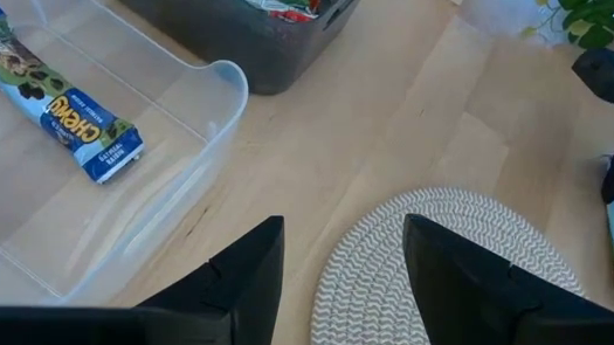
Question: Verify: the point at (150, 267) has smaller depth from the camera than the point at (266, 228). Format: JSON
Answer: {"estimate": false}

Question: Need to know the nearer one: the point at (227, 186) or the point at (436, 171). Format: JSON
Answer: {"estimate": "point at (227, 186)"}

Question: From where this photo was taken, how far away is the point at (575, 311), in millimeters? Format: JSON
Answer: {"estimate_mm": 56}

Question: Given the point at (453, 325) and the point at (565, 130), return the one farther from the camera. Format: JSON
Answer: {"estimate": "point at (565, 130)"}

